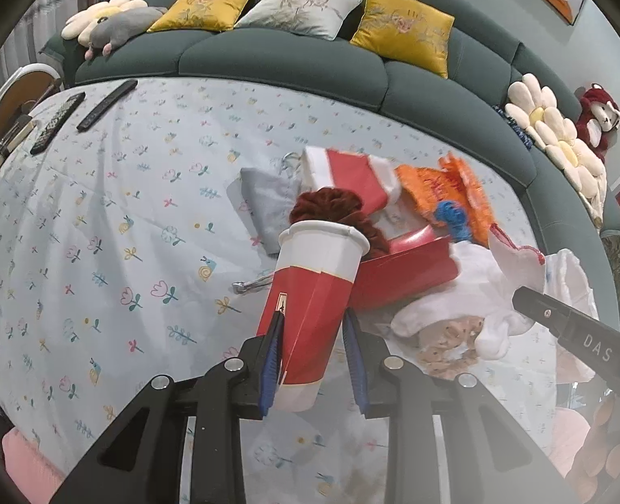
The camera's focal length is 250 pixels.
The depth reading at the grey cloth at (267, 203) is 21.6 centimetres.
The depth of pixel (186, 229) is 20.5 centimetres.
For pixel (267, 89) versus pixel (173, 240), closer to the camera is pixel (173, 240).
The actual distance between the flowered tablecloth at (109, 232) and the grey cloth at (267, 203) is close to 16.2 centimetres.
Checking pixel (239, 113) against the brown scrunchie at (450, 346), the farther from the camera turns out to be pixel (239, 113).
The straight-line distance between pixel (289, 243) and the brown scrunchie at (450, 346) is 15.0 centimetres.
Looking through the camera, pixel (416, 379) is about 6.4 centimetres away.
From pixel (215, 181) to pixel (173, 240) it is 7.8 centimetres.
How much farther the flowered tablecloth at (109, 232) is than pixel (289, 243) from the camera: 7.3 centimetres.
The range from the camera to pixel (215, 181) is 23.7 centimetres.
